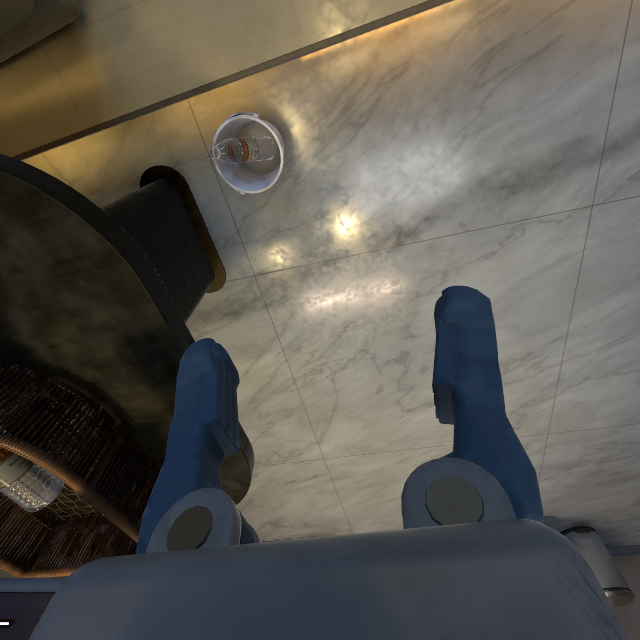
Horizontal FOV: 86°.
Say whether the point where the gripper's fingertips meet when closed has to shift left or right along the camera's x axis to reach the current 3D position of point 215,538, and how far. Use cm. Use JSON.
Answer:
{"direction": "left", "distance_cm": 2.3}

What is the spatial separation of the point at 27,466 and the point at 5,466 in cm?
3.1

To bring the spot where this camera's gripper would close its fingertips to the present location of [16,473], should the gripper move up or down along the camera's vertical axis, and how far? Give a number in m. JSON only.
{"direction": "down", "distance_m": 0.243}

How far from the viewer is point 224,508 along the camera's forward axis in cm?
6.9

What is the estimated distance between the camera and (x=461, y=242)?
4.014 feet

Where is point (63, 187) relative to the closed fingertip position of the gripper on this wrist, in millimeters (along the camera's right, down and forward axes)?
(-300, -159, 271)

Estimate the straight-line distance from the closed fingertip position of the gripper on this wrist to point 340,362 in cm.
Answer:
145.0

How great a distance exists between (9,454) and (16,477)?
0.042m

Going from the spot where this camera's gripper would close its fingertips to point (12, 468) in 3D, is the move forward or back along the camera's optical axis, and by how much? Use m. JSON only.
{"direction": "forward", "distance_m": 0.426}

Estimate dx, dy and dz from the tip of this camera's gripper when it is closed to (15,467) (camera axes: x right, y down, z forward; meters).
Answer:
(-0.497, 0.233, 0.429)

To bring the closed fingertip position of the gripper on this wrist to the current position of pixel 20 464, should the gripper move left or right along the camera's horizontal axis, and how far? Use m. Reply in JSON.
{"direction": "left", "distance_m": 0.494}

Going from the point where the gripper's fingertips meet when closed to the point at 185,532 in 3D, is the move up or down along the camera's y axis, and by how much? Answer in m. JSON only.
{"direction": "down", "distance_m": 0.035}

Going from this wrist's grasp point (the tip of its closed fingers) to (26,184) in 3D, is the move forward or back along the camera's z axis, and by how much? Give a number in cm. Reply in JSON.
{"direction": "forward", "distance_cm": 24.3}

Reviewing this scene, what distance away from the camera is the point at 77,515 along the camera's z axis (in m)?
0.732

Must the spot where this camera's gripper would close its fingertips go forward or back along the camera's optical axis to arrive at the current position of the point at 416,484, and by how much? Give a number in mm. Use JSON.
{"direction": "back", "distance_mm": 61}

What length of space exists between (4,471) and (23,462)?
25 millimetres

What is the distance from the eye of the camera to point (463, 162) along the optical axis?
1.079 meters

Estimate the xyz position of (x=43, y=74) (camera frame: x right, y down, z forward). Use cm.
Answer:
(-70.4, -62.5, 86.7)

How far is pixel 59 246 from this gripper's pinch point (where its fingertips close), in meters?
0.431

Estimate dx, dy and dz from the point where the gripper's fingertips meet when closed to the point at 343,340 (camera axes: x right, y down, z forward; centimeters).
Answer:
(9.9, 8.3, 136.4)
